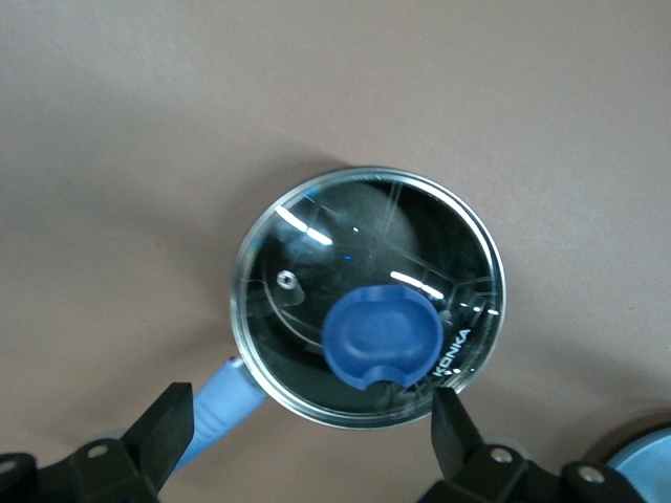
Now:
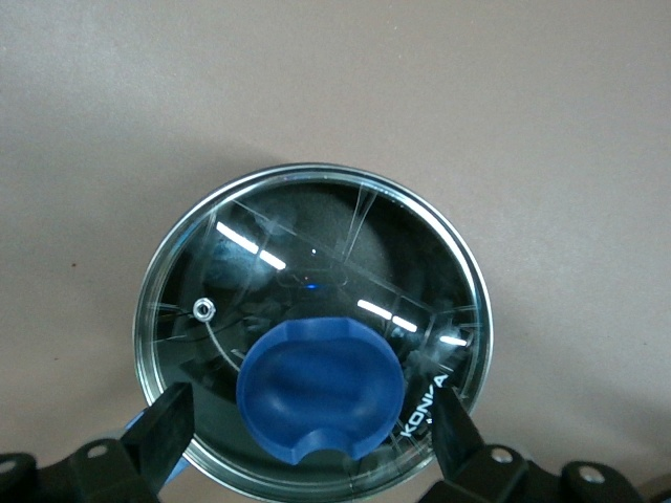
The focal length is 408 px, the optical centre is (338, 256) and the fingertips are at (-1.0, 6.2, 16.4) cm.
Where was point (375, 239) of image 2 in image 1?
[406, 221]
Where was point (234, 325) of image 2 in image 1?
[309, 291]
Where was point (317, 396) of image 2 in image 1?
[378, 341]
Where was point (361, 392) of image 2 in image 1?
[410, 339]
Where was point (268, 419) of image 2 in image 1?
[344, 358]
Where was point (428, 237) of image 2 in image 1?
[454, 222]
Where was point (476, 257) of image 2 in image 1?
[493, 237]
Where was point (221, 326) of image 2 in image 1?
[300, 292]
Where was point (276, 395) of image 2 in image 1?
[349, 341]
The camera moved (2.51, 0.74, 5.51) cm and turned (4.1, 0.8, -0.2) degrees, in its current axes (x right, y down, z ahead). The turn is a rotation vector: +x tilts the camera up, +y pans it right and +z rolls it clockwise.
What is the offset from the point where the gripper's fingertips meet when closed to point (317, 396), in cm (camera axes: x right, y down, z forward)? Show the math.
Same point in image 1: (378, 341)
Lens distortion: small
With the camera's turn undone = (378, 341) rotated by (-4.1, -0.8, 0.2) degrees = (373, 372)
Disparity in x = 373 - 317 = 56 px
Pixels from centre = 373 - 338 = 35 px
Depth = (focal length * move right - pixels from centre * move ahead) / disparity = (408 * 2.51 - 35 * 5.51) / 56 = (1024.08 - 192.85) / 56 = 831.23 / 56 = 14.8 cm
Right of the camera = (x - centre x) * depth / focal length = (317 - 338) * 14.8 / 408 = -0.8 cm
Down from the camera = (y - centre y) * depth / focal length = (396 - 256) * 14.8 / 408 = 5.1 cm
From the fingertips = (right, down, depth) - fingertips = (-0.8, 5.1, 14.8) - (-1.0, 6.2, 16.4) = (0.2, -1.1, -1.6) cm
Between the fingers? maybe
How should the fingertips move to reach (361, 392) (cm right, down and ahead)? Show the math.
Same point in image 1: (410, 339)
Lens distortion: small
With the camera's turn undone = (410, 339) rotated by (-4.1, -0.8, 0.2) degrees = (405, 370)
Disparity in x = 405 - 361 = 44 px
Pixels from centre = 405 - 338 = 67 px
Depth = (focal length * move right - pixels from centre * move ahead) / disparity = (408 * 2.51 - 67 * 5.51) / 44 = (1024.08 - 369.17) / 44 = 654.91 / 44 = 14.9 cm
Right of the camera = (x - centre x) * depth / focal length = (361 - 338) * 14.9 / 408 = 0.8 cm
Down from the camera = (y - centre y) * depth / focal length = (392 - 256) * 14.9 / 408 = 5.0 cm
From the fingertips = (right, down, depth) - fingertips = (0.8, 5.0, 14.9) - (-1.0, 6.2, 16.4) = (1.8, -1.2, -1.5) cm
Between the fingers? maybe
